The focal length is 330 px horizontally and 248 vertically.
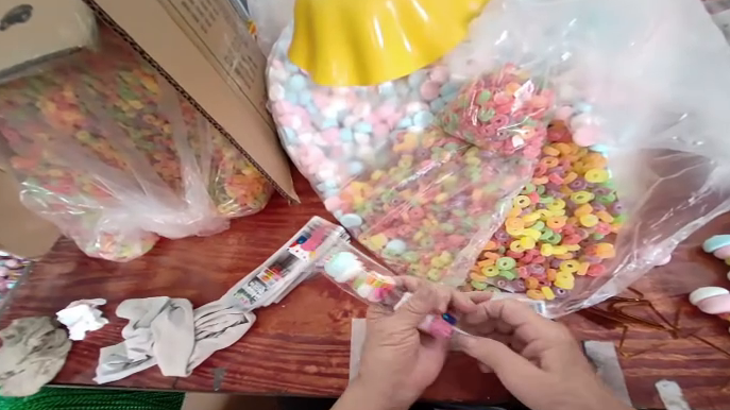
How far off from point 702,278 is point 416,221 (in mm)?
287

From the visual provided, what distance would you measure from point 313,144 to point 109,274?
42.5 cm

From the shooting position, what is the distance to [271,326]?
0.376 metres

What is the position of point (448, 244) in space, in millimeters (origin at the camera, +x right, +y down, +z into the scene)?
(91, 58, 363)

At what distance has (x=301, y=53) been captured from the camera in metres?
0.498

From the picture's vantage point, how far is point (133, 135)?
0.564 metres

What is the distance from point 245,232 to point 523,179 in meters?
0.383

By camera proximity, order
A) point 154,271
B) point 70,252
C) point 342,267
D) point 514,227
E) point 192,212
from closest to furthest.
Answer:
point 342,267 → point 514,227 → point 192,212 → point 154,271 → point 70,252

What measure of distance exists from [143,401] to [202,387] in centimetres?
64.7

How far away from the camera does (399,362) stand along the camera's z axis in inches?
8.43

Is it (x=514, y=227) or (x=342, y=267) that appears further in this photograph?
(x=514, y=227)

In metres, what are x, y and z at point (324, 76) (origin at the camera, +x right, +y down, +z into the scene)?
(-0.051, -0.205, 0.483)

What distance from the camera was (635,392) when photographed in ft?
0.781

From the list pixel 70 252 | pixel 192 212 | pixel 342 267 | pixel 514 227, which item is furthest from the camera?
pixel 70 252

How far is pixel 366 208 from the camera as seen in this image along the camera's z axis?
434 mm

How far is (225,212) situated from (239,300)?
17.0cm

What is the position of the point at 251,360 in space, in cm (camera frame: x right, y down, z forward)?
(-13.4, 23.7, 34.8)

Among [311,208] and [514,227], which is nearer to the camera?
[514,227]

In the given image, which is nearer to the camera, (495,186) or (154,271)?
(495,186)

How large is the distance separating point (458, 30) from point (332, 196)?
0.896 feet

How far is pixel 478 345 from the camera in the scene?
222 mm

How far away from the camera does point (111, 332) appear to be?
0.442 m

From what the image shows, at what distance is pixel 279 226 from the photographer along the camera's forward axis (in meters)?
0.492
